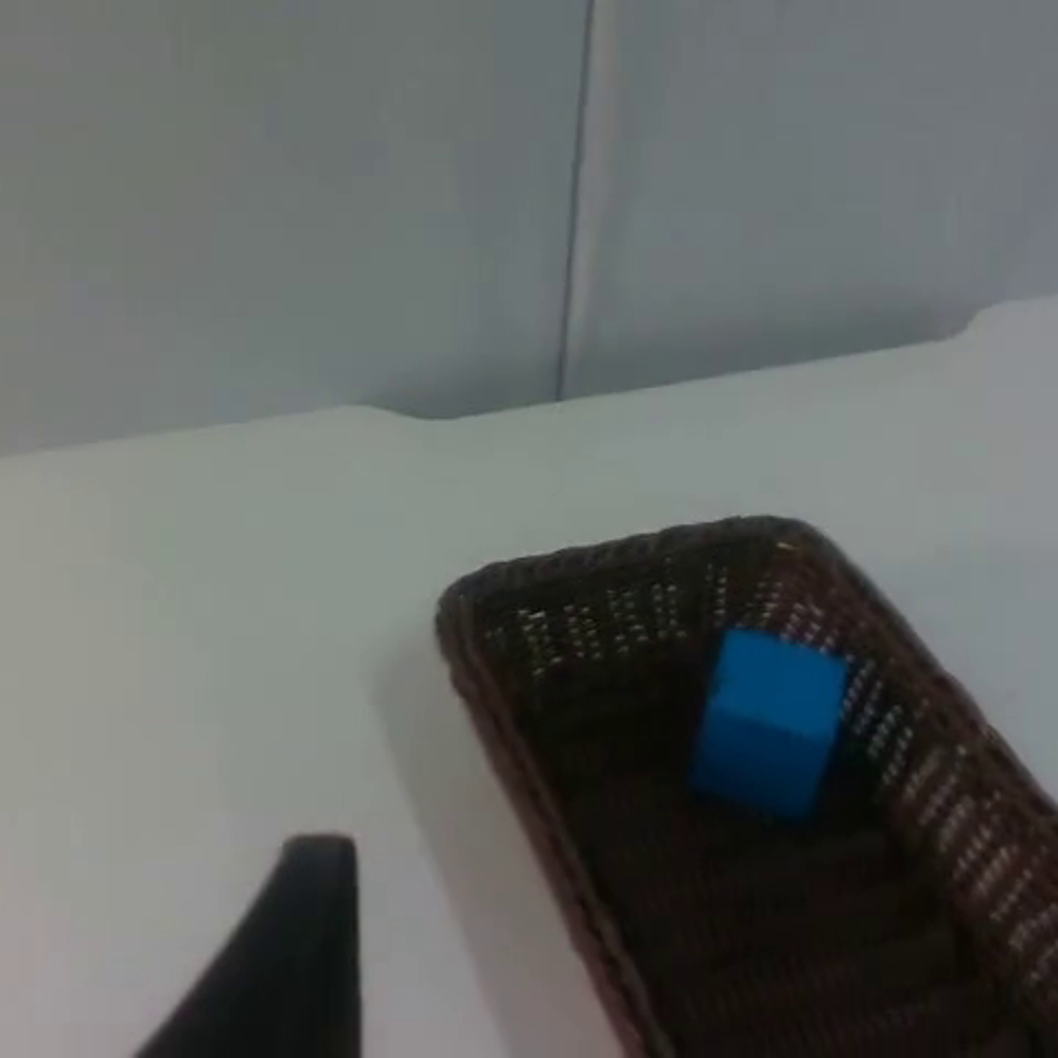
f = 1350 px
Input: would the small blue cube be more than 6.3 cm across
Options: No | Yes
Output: No
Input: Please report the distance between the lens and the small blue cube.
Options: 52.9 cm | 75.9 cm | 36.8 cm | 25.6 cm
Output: 52.9 cm
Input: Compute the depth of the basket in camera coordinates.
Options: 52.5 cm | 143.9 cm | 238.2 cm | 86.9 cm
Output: 52.5 cm
